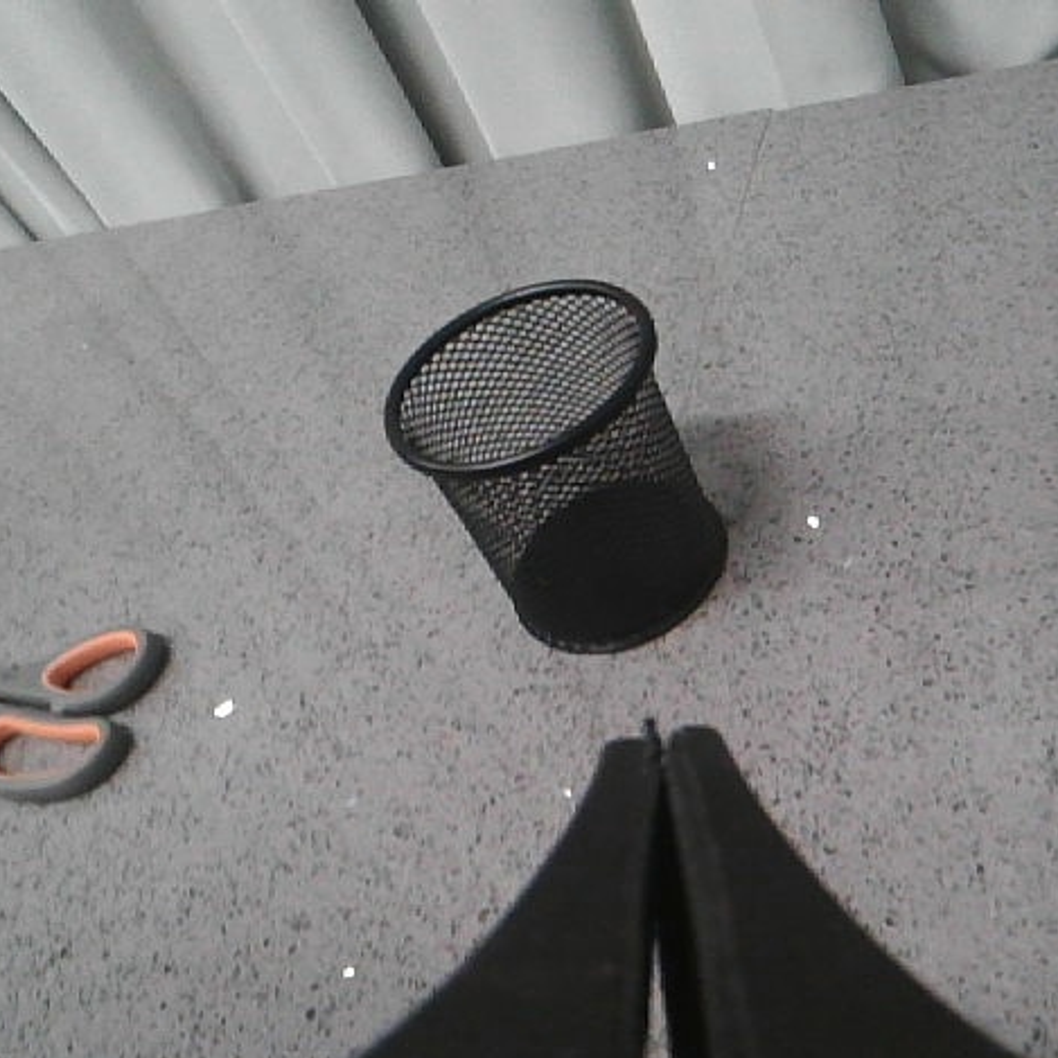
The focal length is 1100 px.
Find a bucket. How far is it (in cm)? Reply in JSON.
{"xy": [560, 463], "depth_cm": 31.5}
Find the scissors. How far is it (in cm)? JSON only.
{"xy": [53, 711], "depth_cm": 44.1}
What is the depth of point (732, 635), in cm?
36.6
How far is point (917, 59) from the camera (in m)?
0.60
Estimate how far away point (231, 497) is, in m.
0.51
